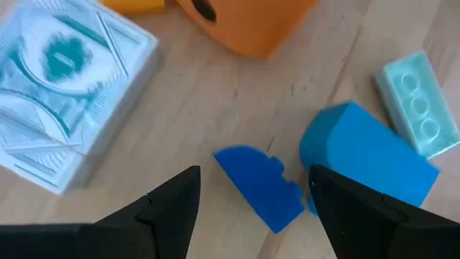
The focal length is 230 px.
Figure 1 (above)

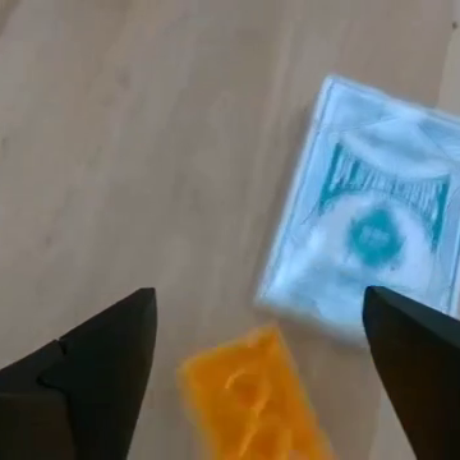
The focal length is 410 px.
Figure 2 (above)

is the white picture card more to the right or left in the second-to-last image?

left

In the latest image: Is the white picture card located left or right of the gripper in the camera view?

right

